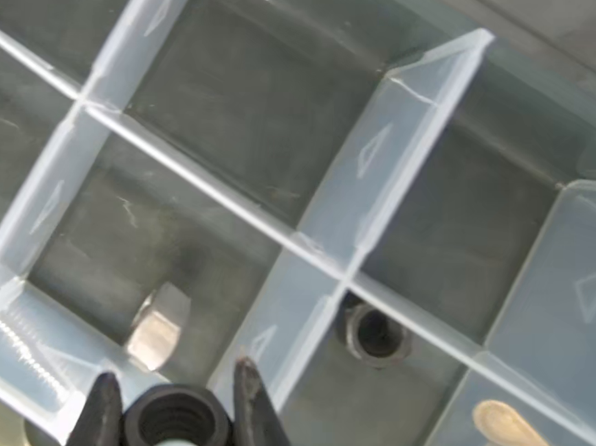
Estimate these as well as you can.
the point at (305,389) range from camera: 17.7 cm.
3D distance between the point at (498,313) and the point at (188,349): 10.6 cm.
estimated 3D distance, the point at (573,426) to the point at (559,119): 7.2 cm.
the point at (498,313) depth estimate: 18.9 cm.
